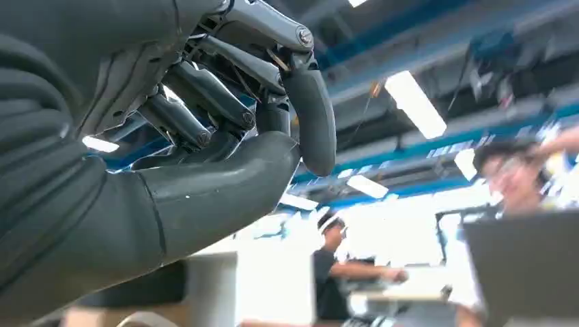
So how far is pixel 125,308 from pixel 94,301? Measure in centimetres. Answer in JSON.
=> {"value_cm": 7}
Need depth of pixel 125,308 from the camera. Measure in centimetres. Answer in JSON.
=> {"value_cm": 67}
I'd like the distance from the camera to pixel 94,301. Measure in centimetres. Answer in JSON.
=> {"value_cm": 65}
